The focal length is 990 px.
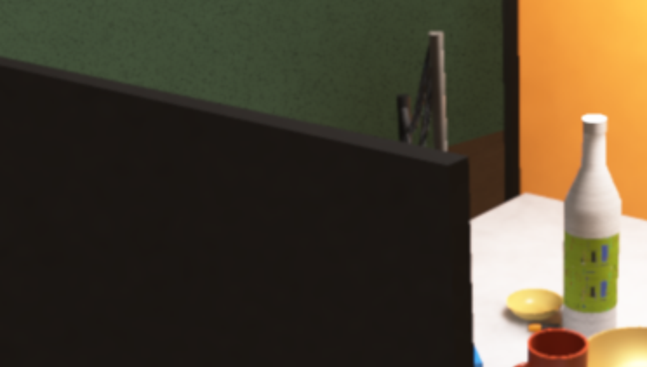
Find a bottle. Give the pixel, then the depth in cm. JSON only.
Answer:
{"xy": [592, 239], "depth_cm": 126.0}

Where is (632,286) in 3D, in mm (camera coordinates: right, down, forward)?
(466, 154, 1450)

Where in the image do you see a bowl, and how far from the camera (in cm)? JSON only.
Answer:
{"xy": [534, 303], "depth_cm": 141.4}

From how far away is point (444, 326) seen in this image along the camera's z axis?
61.4 centimetres

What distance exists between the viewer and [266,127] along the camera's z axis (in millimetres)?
684

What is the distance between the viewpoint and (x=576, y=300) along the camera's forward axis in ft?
4.262

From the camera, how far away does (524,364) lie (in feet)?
3.572

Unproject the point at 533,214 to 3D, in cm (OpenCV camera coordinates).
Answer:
(37.8, 5.6, 175.5)

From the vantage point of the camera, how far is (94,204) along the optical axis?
886 mm

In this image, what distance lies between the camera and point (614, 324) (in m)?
1.315

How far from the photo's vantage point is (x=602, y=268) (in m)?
1.273

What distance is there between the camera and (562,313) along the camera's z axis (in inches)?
52.81
